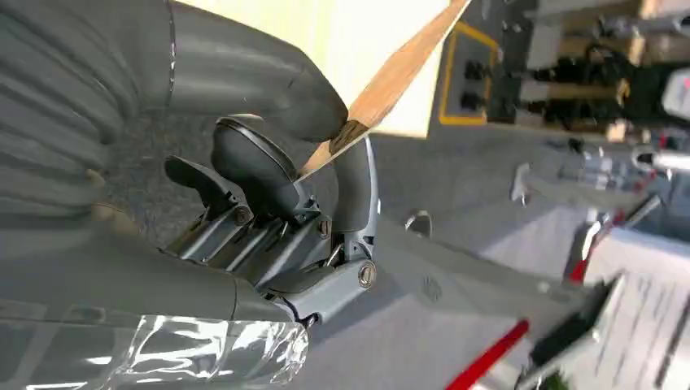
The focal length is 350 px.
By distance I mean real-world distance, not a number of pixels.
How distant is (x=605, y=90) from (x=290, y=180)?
2.191m

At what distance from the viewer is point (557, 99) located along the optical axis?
6.596 feet

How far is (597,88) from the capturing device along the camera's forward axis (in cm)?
181.1

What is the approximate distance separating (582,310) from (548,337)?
12.3 cm

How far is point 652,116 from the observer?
62.77 inches

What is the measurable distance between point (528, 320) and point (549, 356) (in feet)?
0.523

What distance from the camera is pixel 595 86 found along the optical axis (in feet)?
5.979

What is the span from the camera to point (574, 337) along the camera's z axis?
920 millimetres

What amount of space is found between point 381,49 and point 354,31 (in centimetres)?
6.8

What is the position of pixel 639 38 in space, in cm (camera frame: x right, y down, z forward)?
(141.3, -76.7, 167.9)

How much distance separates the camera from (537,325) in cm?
108.4

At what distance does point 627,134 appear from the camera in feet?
6.024

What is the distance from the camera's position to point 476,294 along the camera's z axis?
128.3 centimetres

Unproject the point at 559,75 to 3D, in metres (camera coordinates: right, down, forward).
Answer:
(1.227, -0.704, 2.002)

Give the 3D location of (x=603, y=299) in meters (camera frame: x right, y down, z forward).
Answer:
(0.723, 0.287, 0.978)

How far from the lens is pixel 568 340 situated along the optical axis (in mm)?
937
